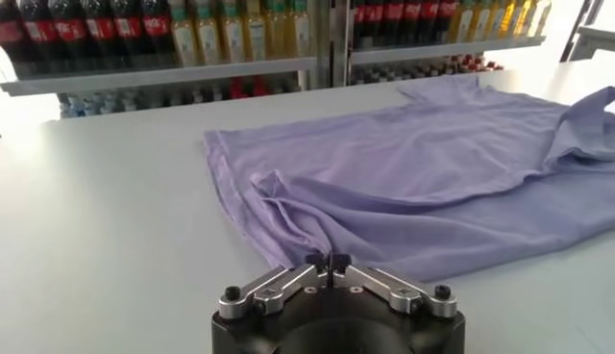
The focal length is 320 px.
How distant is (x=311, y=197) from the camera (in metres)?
0.29

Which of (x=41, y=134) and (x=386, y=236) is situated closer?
(x=386, y=236)

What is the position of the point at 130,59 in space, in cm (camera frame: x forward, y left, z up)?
(91.8, 51.8, 35.9)

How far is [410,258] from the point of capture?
0.853 ft

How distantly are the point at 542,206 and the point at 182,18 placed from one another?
3.186ft

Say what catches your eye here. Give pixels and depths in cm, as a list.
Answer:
- cloth (413, 183): 32.9 cm

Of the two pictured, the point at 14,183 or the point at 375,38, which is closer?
the point at 14,183

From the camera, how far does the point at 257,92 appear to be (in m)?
1.11

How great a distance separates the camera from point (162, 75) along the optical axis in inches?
37.04

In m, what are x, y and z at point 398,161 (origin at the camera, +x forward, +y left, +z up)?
(0.366, -0.105, 0.024)

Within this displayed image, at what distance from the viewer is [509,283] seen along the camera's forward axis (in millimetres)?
236

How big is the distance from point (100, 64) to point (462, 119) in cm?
96.6

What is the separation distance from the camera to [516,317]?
0.704 ft

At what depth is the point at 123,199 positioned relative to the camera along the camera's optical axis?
319mm

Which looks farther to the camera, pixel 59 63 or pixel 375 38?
pixel 375 38

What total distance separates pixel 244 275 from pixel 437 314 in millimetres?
146

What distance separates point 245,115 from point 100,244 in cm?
27.5

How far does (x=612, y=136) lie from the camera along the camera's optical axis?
410 mm
